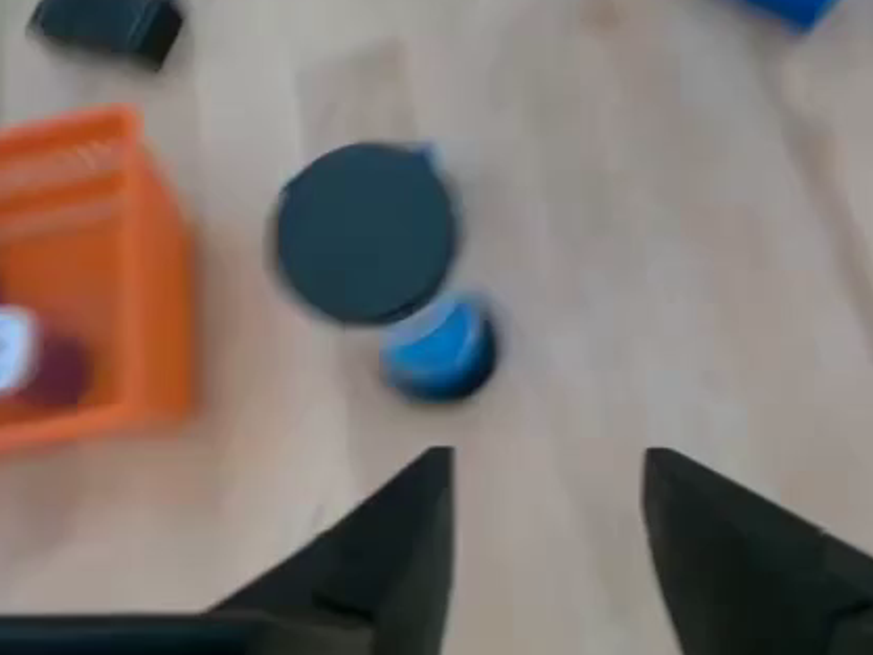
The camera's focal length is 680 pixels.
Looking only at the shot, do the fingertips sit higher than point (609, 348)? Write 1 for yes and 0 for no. 0
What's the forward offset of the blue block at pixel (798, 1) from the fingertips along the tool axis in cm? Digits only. 19.0
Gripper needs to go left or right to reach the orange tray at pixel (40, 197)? left
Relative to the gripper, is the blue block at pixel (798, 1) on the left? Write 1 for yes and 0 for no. 0
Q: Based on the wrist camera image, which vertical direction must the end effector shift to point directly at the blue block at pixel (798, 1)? up
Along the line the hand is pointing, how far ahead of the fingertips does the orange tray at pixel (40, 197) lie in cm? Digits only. 16.3
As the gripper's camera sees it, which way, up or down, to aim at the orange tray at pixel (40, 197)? up
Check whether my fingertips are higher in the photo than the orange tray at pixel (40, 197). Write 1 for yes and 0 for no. 0
